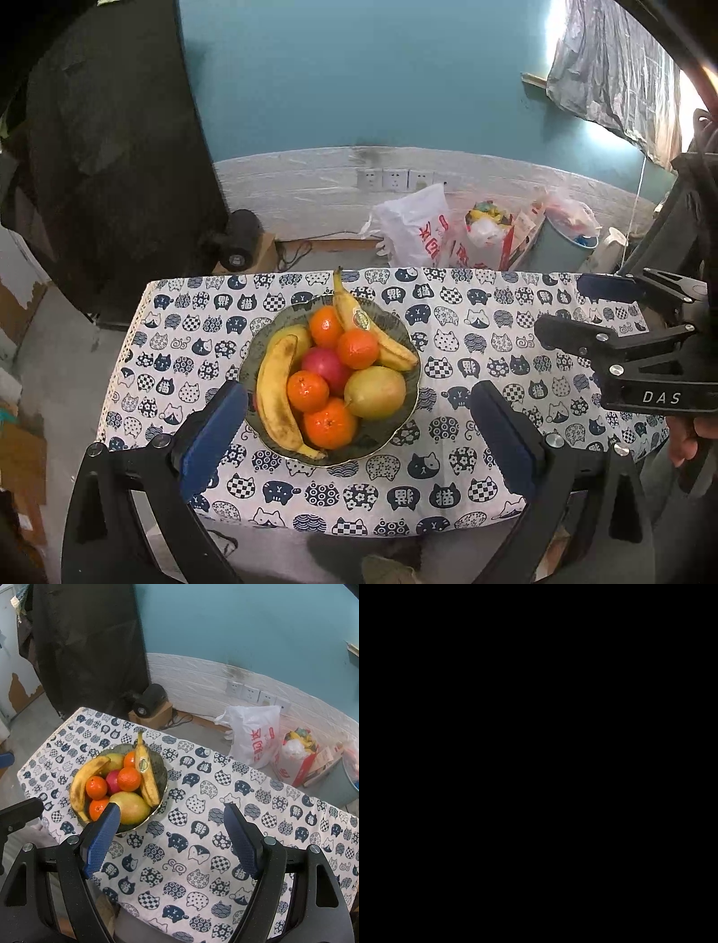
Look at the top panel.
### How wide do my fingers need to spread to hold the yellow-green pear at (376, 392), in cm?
7.1 centimeters

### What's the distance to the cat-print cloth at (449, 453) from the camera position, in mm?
287 millimeters

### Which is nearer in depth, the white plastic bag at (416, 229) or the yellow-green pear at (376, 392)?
the yellow-green pear

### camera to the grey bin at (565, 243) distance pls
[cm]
71.6 centimeters

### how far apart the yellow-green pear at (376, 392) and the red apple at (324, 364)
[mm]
73 millimeters

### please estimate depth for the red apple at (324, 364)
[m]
0.323 meters

